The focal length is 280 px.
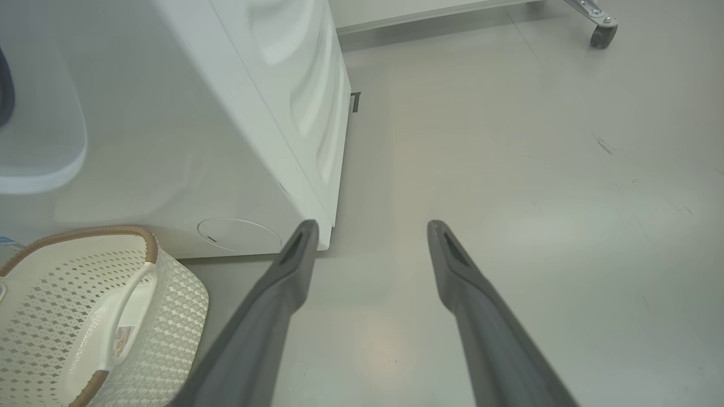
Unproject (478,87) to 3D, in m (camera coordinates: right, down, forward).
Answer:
(0.286, -0.332, 0.664)

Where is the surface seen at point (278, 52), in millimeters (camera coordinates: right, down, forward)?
(-94, -199, 318)

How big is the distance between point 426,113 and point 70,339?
2.696ft

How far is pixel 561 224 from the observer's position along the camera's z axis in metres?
0.414

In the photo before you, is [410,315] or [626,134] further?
[626,134]

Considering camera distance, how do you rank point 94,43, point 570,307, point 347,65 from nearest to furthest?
point 94,43, point 570,307, point 347,65

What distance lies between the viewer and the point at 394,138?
24.41 inches

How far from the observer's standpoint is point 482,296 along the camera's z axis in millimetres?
79

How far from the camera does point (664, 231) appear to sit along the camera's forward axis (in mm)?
372

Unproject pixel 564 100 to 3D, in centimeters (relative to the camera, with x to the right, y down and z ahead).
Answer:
(43.4, -26.5, 57.3)

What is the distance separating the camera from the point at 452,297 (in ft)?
0.292

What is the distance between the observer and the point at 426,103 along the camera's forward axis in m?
0.672

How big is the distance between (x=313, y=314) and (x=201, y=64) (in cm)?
33.8

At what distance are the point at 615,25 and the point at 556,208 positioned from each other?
22.21 inches

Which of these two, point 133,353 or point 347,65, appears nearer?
point 133,353

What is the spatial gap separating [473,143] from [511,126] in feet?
0.290

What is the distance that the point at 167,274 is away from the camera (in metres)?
0.359

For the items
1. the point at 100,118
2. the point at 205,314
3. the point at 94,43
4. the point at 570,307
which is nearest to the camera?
the point at 94,43

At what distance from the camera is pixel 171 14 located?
17.1cm

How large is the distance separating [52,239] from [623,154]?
3.068ft

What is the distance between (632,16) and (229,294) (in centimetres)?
122.5

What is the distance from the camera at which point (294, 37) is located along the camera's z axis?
0.371 m

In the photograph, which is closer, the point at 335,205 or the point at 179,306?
the point at 179,306
